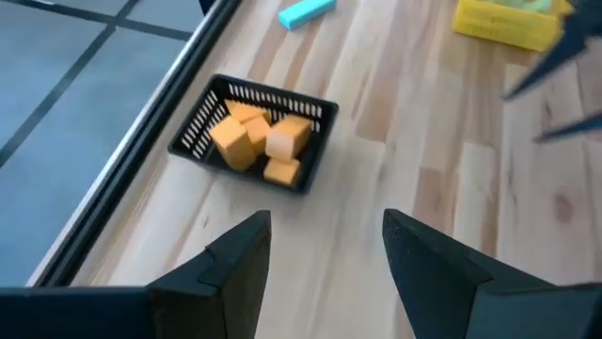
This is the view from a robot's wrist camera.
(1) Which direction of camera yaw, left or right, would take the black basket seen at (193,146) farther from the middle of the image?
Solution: Right.
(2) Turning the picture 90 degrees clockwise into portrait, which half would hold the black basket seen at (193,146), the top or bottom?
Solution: Top.
